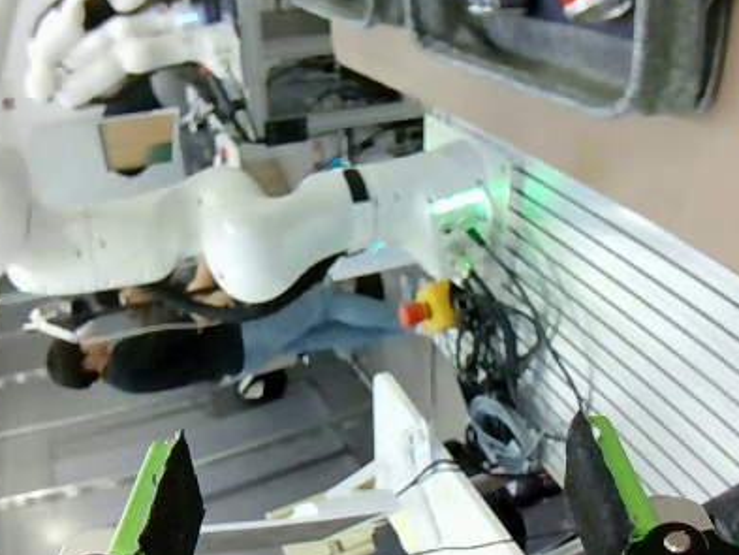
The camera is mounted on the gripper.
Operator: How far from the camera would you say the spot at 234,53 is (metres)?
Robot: 2.217
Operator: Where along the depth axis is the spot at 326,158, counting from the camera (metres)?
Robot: 2.681
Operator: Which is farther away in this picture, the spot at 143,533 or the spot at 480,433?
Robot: spot at 480,433
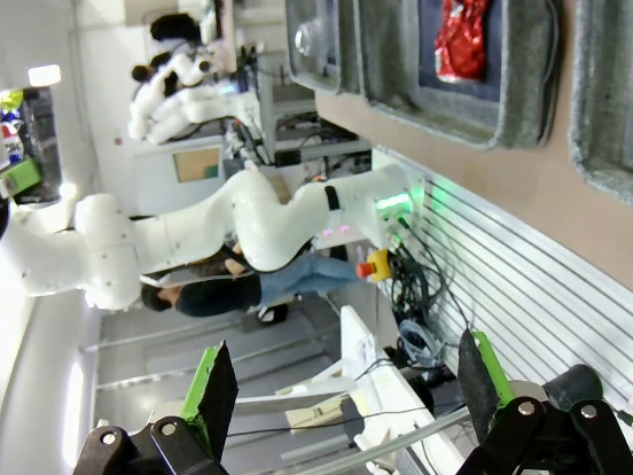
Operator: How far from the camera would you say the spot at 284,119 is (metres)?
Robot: 2.501
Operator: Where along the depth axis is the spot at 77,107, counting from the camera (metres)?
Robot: 4.684
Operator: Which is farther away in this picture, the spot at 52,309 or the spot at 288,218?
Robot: spot at 52,309
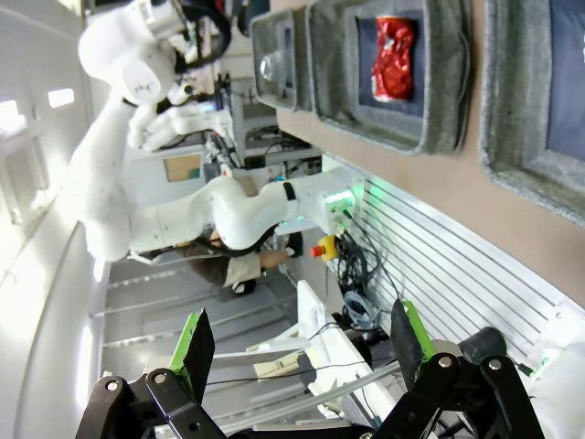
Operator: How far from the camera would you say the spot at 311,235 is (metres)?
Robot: 3.332
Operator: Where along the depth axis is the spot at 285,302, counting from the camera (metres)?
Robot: 4.283
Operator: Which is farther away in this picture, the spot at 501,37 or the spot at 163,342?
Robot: spot at 163,342
